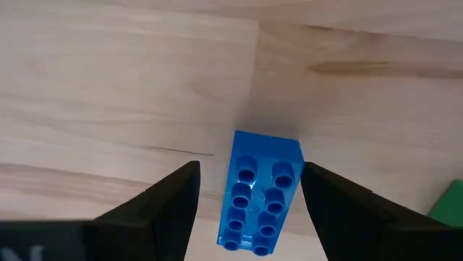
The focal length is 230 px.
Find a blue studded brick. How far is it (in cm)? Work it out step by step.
Location: (261, 192)
Edge pixels: (226, 189), (291, 200)
Size in the image = sqrt((291 - 226)^2 + (200 - 189)^2) = 66 px
Physical size ≈ 3.0 cm
Distance = focal length * physical size / size in the image = 230 * 3.0 / 66 = 10.5 cm
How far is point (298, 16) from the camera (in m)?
0.085
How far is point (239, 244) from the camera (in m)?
0.119
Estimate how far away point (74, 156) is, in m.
0.136
